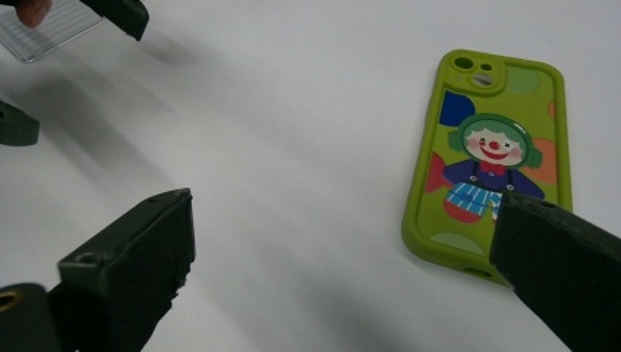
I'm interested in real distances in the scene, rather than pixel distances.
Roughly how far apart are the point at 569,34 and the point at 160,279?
30.9cm

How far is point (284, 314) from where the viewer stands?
0.147 metres

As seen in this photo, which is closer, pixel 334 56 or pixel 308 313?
pixel 308 313

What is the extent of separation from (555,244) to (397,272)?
9.0 cm

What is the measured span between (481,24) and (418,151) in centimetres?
14.2

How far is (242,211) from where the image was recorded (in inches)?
6.97

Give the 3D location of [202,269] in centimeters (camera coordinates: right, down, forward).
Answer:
(-5.5, 4.7, 16.2)

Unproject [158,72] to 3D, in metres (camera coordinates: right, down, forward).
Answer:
(-0.118, -0.080, 0.247)

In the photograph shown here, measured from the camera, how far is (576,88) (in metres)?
0.208

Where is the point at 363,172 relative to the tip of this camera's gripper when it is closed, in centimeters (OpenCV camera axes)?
(2.2, -0.9, 7.3)

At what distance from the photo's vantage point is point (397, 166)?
0.185m

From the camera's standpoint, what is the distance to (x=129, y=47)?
26.6 cm

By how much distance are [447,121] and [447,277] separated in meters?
0.092

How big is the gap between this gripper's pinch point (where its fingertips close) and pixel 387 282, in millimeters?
65

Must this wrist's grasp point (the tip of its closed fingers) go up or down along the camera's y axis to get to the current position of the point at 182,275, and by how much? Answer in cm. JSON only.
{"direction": "down", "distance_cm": 1.8}

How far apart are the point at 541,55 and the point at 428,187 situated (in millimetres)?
152

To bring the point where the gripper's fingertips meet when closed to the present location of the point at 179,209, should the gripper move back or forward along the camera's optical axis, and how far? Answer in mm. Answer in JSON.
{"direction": "back", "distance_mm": 33}

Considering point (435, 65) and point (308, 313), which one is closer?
point (308, 313)

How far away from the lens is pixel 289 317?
146 millimetres

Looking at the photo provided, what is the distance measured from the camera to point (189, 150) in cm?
20.3

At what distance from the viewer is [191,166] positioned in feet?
0.644

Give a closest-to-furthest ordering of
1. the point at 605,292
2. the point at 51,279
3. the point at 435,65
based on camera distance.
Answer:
the point at 605,292, the point at 51,279, the point at 435,65

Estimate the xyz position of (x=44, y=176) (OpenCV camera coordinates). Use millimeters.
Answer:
(-168, 1, 200)

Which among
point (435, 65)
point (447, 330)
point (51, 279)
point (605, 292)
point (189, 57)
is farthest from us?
point (189, 57)

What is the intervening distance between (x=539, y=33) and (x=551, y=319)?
251 mm

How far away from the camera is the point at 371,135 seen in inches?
7.83

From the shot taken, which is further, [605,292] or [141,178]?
[141,178]
